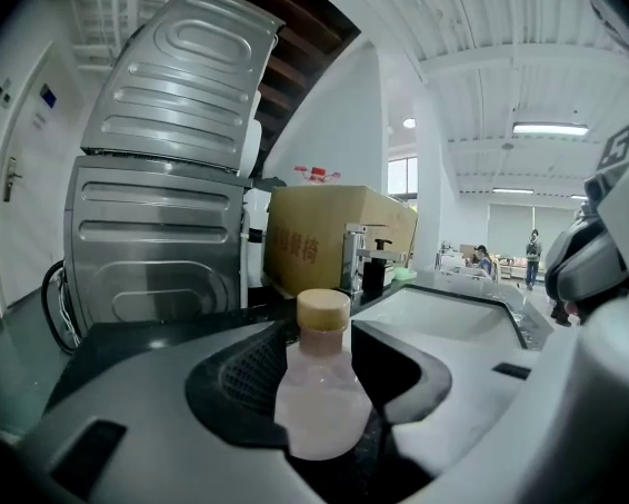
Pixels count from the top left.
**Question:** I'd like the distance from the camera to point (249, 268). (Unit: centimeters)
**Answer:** approx. 115.8 cm

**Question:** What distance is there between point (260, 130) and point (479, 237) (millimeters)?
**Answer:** approx. 6468 mm

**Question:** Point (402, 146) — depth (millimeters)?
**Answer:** approx. 2970 mm

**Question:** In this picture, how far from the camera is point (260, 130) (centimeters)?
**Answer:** approx. 53.1 cm

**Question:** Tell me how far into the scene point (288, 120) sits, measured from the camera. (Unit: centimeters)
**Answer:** approx. 153.7 cm

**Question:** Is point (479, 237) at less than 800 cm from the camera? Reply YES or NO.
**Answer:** YES

